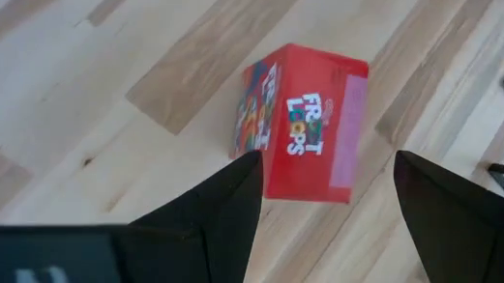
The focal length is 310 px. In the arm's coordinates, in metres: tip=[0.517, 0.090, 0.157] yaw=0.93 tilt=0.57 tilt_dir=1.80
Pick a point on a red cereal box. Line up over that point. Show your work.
Red cereal box: pixel (301, 109)
Going straight down, the gripper lands at: (239, 146)
Error right in the image ≈ 0.007 m
Error up in the image ≈ 0.023 m
Image right, in the arm's axes = (cos(yaw), sin(yaw)) = (cos(0.93), sin(0.93)) = (0.598, 0.802)
Image up, in the arm's axes = (-sin(yaw), cos(yaw)) = (-0.802, 0.598)
Move = error right * image right + error up * image up = 0.007 * (0.598, 0.802) + 0.023 * (-0.802, 0.598) = (-0.014, 0.019) m
New position = tip + move = (0.517, 0.090) + (-0.014, 0.019) = (0.503, 0.109) m
Length of the move = sqrt((-0.014)^2 + 0.019^2) = 0.024 m
Lined up already (within 0.02 m)? 0.024 >= 0.02, so no
